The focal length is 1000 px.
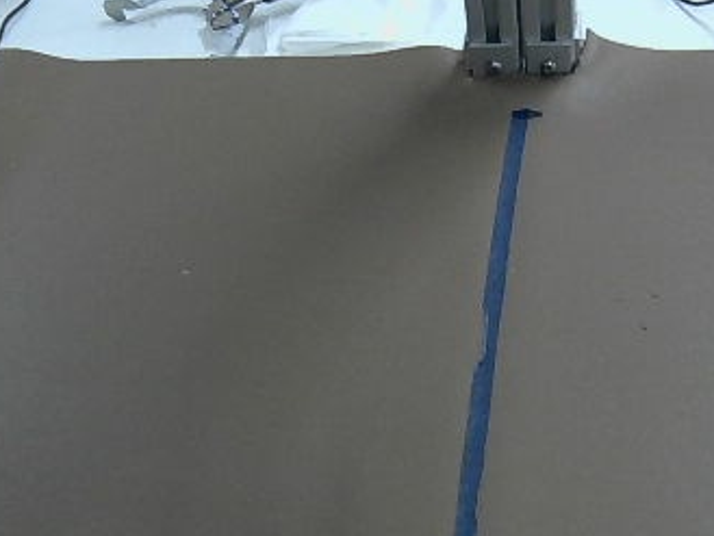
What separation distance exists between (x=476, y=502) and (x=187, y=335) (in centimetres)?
18.0

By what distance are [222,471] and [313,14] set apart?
50.6cm

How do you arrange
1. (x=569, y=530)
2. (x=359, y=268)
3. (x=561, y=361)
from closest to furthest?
(x=569, y=530), (x=561, y=361), (x=359, y=268)

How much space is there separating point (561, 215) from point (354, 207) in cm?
11.4

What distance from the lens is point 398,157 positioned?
1.909 ft

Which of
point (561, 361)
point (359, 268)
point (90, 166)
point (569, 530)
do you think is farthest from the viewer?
point (90, 166)

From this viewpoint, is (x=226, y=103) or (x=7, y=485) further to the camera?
(x=226, y=103)

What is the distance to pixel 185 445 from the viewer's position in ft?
1.552

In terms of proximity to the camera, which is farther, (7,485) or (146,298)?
(146,298)

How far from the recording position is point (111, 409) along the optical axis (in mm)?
497

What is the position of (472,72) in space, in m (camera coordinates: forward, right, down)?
(0.613, 0.070, -0.118)

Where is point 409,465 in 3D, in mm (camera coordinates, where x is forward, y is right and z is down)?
(443, 23, 88)

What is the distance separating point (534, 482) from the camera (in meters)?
0.425

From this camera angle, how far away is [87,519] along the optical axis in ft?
1.495

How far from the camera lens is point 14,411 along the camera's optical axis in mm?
507

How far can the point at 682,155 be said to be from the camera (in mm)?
541

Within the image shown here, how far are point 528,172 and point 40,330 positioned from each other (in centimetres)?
27.6

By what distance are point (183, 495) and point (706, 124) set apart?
1.127 feet

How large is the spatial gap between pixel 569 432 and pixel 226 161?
0.275m

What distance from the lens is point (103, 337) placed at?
0.529 metres

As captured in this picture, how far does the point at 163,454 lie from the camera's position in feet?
1.548

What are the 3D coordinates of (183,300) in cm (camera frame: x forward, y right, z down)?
(53.6, -9.1, 1.8)

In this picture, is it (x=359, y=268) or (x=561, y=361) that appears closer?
(x=561, y=361)
